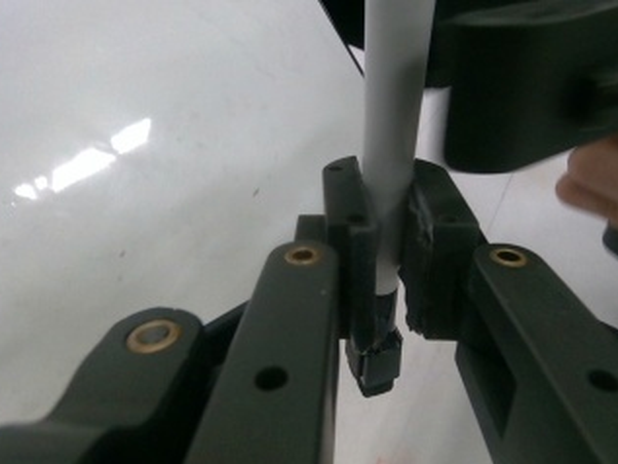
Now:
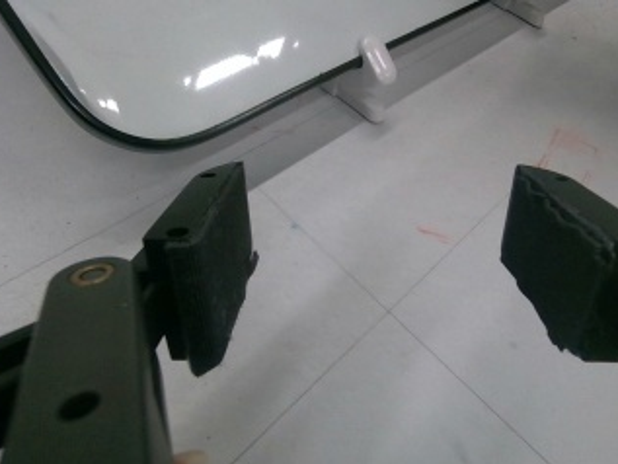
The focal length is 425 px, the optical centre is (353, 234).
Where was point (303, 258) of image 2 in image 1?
out of view
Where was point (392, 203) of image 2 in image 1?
out of view
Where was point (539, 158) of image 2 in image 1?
out of view
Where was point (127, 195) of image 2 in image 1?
out of view
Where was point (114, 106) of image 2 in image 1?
out of view
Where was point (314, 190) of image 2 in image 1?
out of view
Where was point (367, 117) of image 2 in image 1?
out of view
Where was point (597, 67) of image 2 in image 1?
hidden
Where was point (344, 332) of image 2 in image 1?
out of view
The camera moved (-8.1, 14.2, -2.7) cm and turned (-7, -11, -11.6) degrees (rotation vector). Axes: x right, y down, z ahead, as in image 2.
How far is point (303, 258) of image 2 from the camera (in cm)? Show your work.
Match in image 1: out of view, so can't triangulate
Depth by eye ≈ 16.1 cm
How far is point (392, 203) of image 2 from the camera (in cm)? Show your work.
Match in image 1: out of view, so can't triangulate
Depth by eye ≈ 18.4 cm
